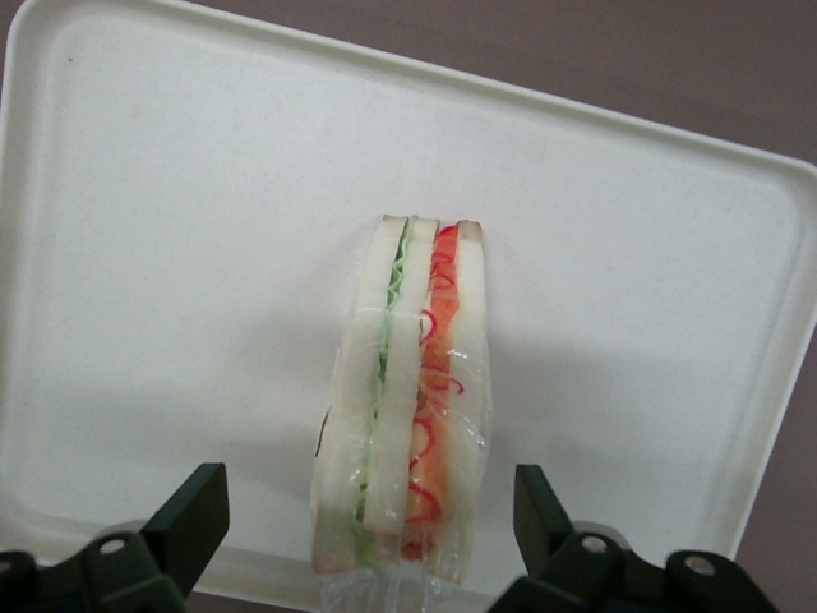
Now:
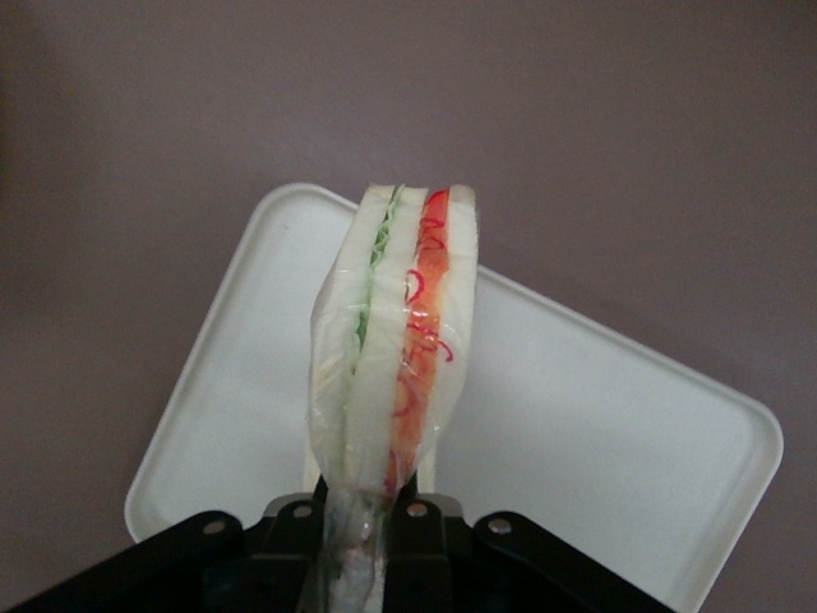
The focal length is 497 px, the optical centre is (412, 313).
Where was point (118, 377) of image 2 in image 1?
out of view
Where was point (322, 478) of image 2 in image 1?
on the gripper
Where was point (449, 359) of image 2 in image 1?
moved
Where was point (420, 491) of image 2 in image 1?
on the gripper
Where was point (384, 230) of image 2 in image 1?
moved
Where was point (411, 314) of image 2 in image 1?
moved
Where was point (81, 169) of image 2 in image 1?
out of view
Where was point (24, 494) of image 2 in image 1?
out of view
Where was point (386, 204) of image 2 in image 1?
moved
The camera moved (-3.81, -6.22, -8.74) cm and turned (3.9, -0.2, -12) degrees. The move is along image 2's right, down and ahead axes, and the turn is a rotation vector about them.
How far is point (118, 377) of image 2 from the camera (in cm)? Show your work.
In image 1: out of view, so can't triangulate
Estimated depth ≈ 32.3 cm
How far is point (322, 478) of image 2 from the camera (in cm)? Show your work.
In image 1: it moves with the camera, so can't triangulate
Estimated depth ≈ 13.4 cm
